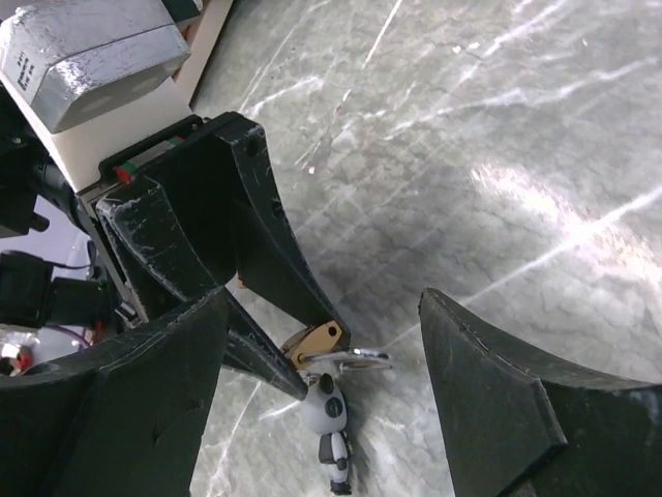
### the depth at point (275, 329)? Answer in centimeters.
around 28.1cm

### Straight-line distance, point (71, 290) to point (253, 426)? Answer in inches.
around 14.8in

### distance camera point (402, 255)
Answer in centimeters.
around 21.6cm

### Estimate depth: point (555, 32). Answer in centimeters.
around 18.2cm

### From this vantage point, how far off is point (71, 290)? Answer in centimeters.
around 51.3cm

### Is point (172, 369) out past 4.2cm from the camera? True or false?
true

